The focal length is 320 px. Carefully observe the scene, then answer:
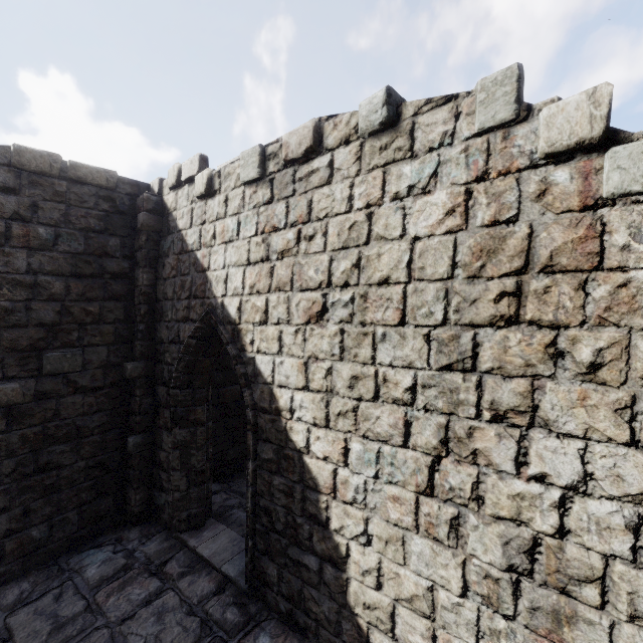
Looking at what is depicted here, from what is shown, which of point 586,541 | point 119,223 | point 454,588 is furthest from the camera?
point 119,223

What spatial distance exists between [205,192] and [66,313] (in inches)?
127

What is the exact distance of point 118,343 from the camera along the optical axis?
20.4 feet

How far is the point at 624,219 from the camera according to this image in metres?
2.24

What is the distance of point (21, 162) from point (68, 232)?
115cm

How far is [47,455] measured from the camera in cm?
547

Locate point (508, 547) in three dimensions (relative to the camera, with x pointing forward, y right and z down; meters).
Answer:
(2.72, 1.59, 1.91)

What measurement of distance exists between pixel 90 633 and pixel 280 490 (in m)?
3.07

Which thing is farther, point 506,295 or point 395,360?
point 395,360

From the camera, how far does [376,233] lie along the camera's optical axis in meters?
3.45

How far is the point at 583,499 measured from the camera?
94.9 inches

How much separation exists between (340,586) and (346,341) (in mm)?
2935

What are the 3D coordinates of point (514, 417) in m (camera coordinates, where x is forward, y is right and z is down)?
(2.67, 1.61, 0.80)

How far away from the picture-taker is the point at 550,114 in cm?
247

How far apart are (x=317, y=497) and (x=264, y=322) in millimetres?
2375

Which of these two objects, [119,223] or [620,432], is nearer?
[620,432]

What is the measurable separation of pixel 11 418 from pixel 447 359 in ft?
21.5

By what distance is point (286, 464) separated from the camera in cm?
437

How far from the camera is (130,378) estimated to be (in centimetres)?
611

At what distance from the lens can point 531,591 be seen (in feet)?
8.62

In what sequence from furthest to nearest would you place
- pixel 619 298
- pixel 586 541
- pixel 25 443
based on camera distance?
pixel 25 443 > pixel 586 541 > pixel 619 298

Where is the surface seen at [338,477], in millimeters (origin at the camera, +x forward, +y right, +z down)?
(3818, 197, 1855)

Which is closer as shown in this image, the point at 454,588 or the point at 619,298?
the point at 619,298
